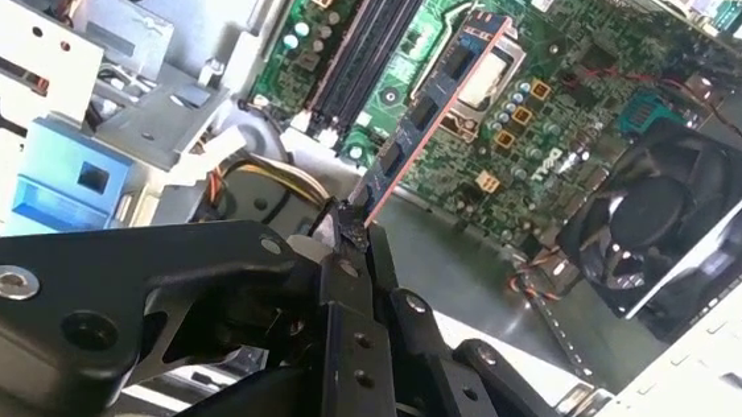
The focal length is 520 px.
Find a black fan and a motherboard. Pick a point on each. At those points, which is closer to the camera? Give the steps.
Black fan: at (659, 224), depth ≈ 26.7 cm
Motherboard: at (598, 61), depth ≈ 33.3 cm
Comparison: 26.7 < 33.3
Closer to the camera: black fan
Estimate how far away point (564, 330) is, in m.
0.324
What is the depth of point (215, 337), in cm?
10.8
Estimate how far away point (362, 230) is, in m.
0.152
